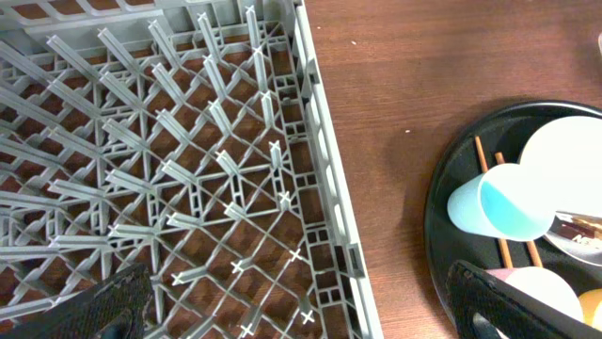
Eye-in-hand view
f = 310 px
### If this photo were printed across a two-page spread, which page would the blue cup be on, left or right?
right

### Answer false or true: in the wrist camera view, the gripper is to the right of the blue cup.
false

